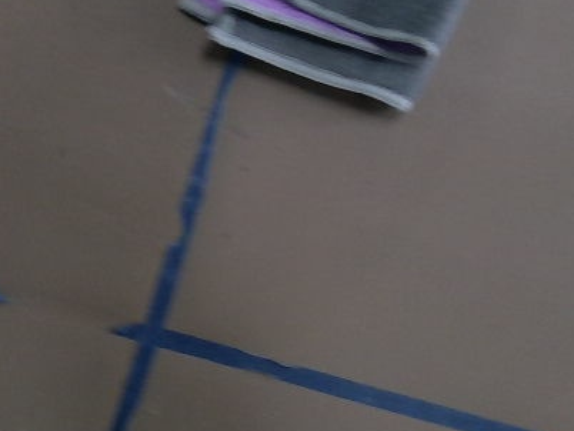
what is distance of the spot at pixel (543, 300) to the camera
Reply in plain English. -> It's 0.342 m away.
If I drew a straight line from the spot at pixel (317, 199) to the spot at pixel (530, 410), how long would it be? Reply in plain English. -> Around 0.151 m, point to point.
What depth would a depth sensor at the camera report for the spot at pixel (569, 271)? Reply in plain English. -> Depth: 0.342 m.
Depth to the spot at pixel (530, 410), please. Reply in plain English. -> I'd say 0.346 m.
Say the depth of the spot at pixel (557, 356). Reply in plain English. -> Roughly 0.345 m.
